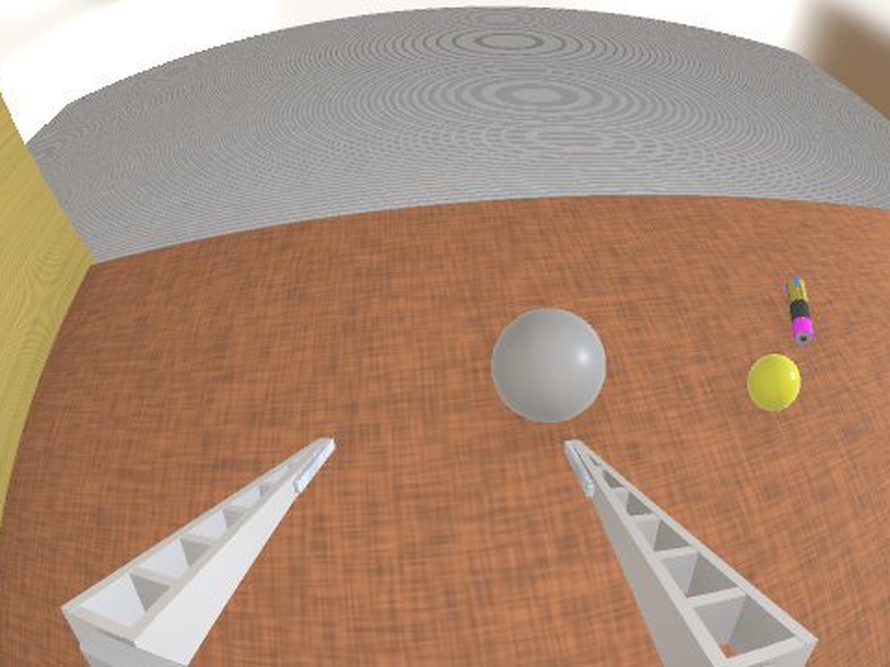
pre-approach end effector alignment for the ball at (547, 365): Right 4.7 cm; up 1.7 cm.
the battery L-R distance from jaws: Right 28.4 cm.
fingers-to-battery vertical offset, gripper frame: Up 4.0 cm.
the battery z-depth: 30.8 cm.
the ball at (774, 382) lateral offset from the jaws: Right 20.7 cm.
end effector line-up move for the spot at (297, 610): Left 8.7 cm; down 11.3 cm.
